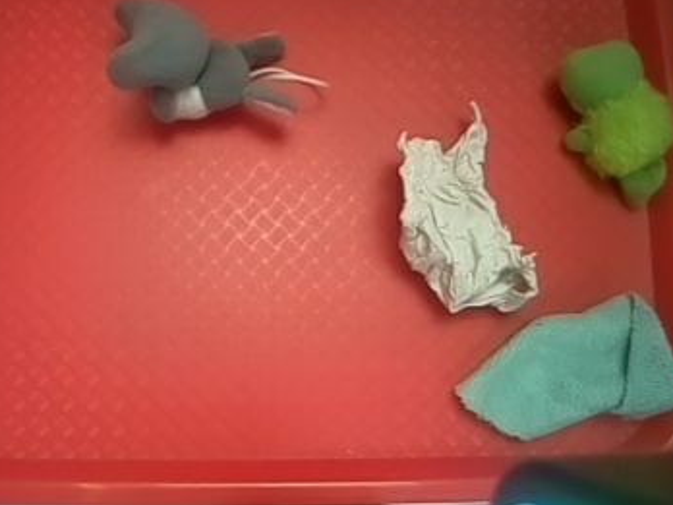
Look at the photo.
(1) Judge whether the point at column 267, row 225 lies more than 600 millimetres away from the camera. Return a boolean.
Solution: False
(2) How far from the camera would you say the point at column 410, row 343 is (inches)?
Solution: ~12.0 inches.
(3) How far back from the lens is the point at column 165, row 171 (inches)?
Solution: ~11.9 inches.
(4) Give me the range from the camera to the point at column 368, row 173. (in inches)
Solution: ~12.5 inches.
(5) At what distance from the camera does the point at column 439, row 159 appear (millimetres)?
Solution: ~304 millimetres.
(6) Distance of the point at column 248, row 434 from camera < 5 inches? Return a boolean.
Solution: False
